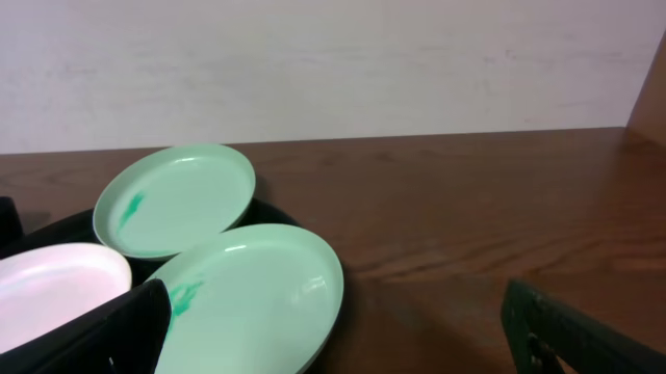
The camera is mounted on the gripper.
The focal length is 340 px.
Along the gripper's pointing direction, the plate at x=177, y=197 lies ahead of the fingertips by 30cm.
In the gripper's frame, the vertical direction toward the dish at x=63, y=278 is down.
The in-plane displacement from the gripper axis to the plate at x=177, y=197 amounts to 19cm to the left and 12cm down.
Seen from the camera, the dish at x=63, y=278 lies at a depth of 33cm.
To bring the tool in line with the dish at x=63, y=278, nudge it left.
